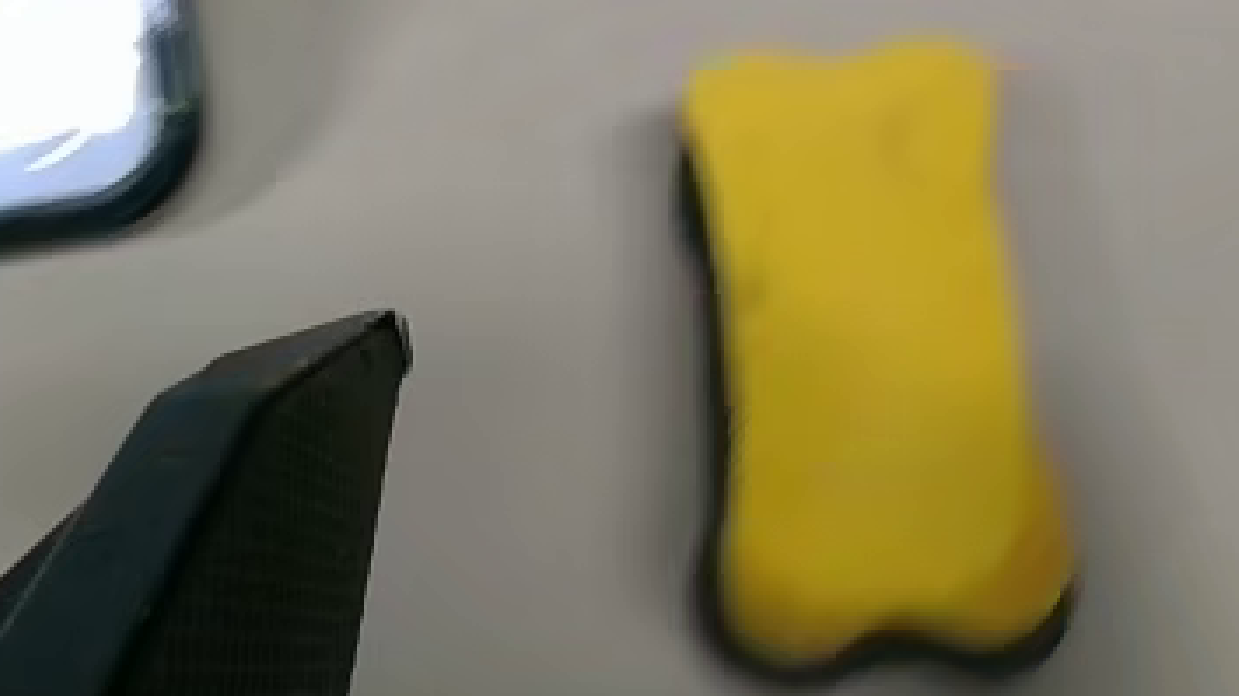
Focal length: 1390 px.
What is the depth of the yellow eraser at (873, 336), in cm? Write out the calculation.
Actual span: about 6.8 cm
Endpoints: (859, 53), (891, 661)
Span in pixels = sqrt((891 - 859)^2 + (661 - 53)^2) = 609 px
Depth = focal length * actual span / span in pixels = 1390 * 6.8 / 609 = 15.5 cm
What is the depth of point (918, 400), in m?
0.145
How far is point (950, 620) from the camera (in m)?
0.138
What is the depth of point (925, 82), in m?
0.161
